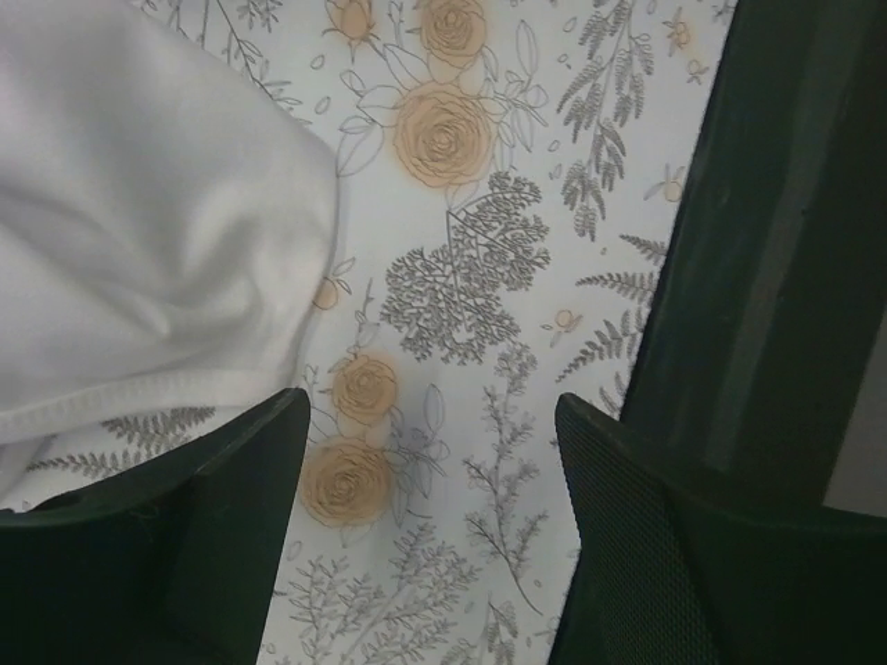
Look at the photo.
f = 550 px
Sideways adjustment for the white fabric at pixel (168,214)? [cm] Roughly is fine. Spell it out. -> Nine centimetres left
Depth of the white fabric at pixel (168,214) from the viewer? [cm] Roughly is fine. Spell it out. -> Eighteen centimetres
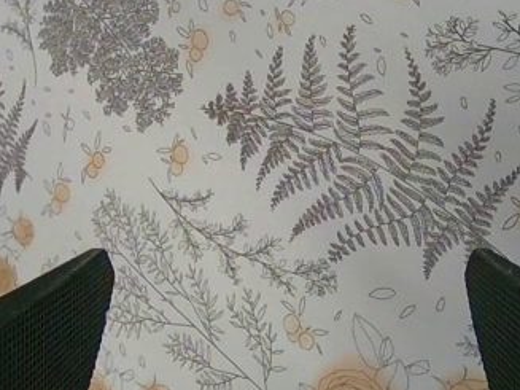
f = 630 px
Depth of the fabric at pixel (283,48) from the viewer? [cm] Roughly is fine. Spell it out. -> Thirty centimetres
